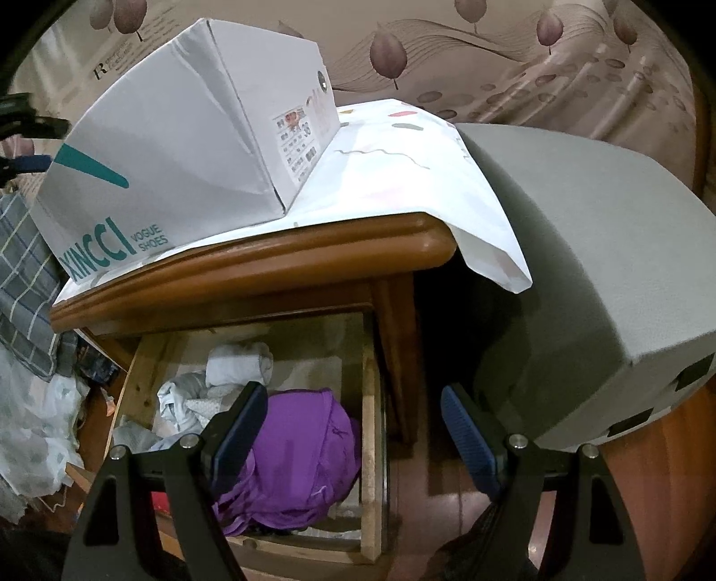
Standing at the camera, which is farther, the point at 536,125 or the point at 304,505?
the point at 536,125

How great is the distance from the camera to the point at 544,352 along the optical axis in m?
0.16

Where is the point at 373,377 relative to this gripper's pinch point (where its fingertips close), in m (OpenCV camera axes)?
(0.016, 0.023, 0.101)

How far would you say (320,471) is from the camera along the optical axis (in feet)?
0.50

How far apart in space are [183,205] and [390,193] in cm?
10.7

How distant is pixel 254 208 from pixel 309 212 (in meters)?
0.03

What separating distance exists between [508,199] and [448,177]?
8.4 cm

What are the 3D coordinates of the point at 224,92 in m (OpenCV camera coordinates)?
(-0.054, -0.090, 0.079)

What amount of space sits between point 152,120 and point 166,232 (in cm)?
7.0

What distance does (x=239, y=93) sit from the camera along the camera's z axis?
0.08 m

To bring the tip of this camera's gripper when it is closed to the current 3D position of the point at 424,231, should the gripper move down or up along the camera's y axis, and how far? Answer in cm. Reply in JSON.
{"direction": "up", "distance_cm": 7.0}

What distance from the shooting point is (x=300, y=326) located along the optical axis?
0.37m

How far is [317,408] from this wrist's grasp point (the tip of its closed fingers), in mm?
74

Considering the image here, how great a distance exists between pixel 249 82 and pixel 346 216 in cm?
8.2

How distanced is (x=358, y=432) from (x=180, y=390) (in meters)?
0.22

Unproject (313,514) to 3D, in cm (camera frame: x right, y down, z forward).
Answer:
(-2.6, 13.3, 13.9)

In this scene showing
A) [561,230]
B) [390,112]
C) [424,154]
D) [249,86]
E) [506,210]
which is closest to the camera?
[249,86]

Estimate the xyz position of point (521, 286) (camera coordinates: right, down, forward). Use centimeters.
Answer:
(9.6, -1.2, 13.6)

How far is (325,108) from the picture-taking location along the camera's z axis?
20.8 centimetres

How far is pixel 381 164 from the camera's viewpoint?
0.484 feet

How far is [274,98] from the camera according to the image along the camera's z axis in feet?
0.36

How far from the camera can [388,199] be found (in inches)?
4.54

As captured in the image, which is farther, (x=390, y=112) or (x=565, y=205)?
(x=390, y=112)

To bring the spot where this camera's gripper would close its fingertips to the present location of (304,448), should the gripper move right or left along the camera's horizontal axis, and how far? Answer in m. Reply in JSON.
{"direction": "left", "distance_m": 0.034}

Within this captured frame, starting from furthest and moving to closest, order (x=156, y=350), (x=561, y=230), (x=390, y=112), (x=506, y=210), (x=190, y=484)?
(x=156, y=350) → (x=390, y=112) → (x=506, y=210) → (x=561, y=230) → (x=190, y=484)

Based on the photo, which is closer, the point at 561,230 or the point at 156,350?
the point at 561,230

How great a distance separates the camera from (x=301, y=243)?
0.12 meters
